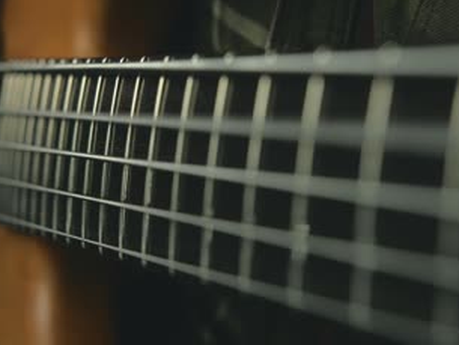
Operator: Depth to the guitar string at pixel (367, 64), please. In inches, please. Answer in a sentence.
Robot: It's roughly 11.6 in from the lens.
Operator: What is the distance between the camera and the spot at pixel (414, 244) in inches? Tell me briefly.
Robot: Somewhere near 11.3 in.
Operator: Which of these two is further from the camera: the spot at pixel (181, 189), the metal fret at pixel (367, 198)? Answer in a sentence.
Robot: That's the spot at pixel (181, 189).
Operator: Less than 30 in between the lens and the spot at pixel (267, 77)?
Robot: yes
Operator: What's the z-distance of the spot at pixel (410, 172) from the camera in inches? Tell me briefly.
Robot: 11.2 in.
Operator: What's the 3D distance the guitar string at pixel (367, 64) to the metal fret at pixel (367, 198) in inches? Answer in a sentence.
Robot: That's roughly 1.3 in.
